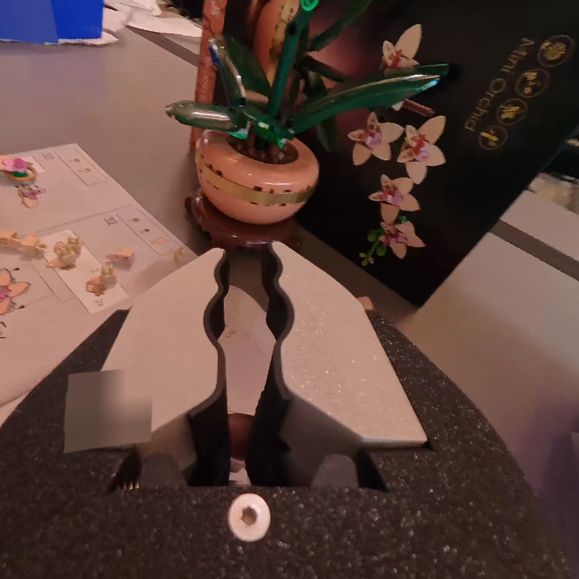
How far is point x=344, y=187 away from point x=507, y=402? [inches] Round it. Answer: 7in.
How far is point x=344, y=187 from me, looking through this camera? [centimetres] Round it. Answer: 26cm.
